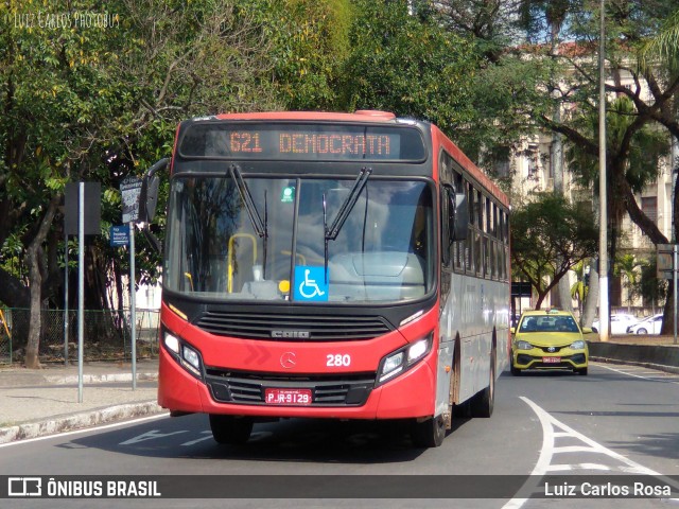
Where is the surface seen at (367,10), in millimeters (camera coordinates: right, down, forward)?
(847, -7367, 37812)

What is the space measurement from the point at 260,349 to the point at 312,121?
92.1 inches

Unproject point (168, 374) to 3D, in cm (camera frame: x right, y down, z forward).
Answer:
(-161, 113, 1183)

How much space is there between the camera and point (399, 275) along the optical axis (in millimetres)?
11758

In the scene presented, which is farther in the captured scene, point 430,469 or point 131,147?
point 131,147

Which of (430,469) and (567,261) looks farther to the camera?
(567,261)

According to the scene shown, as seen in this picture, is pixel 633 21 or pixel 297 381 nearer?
pixel 297 381

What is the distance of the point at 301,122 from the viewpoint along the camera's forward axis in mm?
12242

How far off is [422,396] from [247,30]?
16927 millimetres

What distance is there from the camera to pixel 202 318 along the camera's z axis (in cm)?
1169

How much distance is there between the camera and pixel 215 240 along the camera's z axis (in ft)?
39.2

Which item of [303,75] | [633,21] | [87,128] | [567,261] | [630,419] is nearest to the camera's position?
[630,419]

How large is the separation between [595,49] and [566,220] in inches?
1070

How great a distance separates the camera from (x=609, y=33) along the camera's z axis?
40844 mm

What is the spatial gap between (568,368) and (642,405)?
10327 millimetres

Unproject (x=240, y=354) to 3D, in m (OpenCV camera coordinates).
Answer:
(-0.91, 0.92, 11.52)

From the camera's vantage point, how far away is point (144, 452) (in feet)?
41.5

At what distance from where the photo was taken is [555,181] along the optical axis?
2857 inches

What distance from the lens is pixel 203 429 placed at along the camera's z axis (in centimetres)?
1556

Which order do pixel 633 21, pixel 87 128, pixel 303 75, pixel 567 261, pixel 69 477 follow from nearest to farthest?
pixel 69 477, pixel 87 128, pixel 303 75, pixel 633 21, pixel 567 261

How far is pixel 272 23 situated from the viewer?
27281mm

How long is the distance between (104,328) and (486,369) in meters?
20.5

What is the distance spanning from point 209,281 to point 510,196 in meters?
57.6
